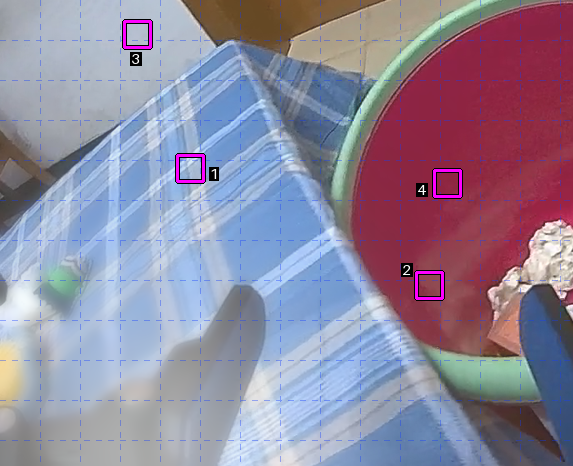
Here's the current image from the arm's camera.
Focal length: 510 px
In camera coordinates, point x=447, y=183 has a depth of 36 cm.
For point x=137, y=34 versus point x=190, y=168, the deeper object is point x=137, y=34.
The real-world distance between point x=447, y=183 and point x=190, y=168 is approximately 19 cm.
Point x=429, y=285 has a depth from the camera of 35 cm.
